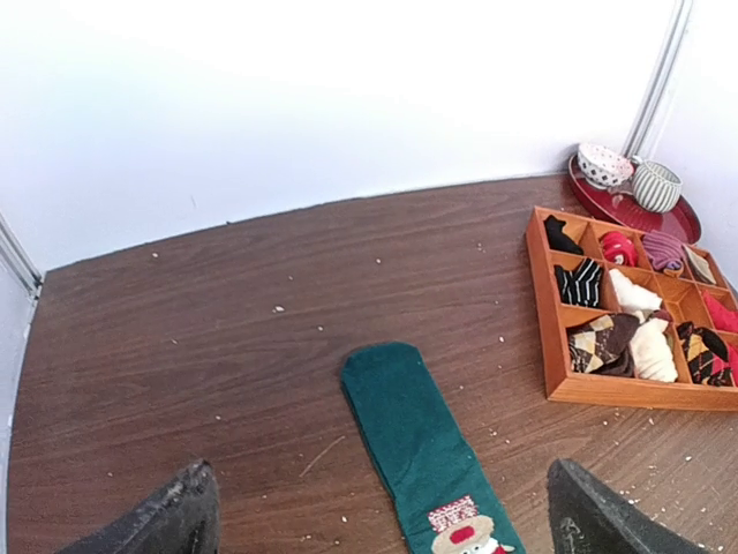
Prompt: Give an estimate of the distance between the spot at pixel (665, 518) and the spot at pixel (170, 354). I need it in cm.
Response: 56.0 centimeters

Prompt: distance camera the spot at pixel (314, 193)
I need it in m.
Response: 0.555 meters

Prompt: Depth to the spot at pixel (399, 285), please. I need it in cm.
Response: 46.5 centimeters

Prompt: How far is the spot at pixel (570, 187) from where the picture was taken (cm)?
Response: 64.7 centimeters

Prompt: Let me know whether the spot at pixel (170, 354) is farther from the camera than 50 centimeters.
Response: no

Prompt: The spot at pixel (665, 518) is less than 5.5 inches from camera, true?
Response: no

